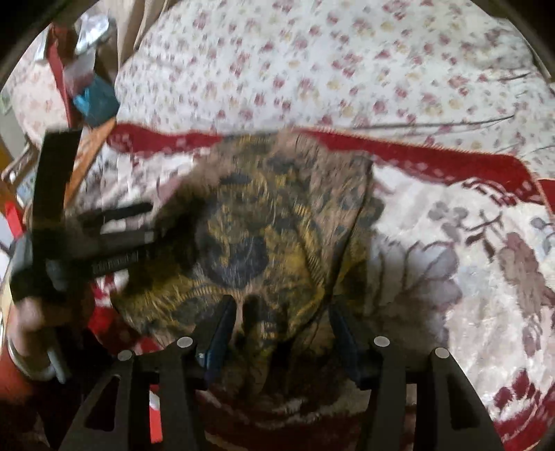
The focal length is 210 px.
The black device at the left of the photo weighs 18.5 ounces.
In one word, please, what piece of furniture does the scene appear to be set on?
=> Bed
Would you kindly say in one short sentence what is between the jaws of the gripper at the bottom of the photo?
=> A bunched part of the dark patterned cloth is between its jaws.
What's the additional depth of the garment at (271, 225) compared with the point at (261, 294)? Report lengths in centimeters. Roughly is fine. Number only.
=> 4
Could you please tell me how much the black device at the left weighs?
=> 18.5 ounces
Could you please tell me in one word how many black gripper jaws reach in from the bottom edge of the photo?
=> Two
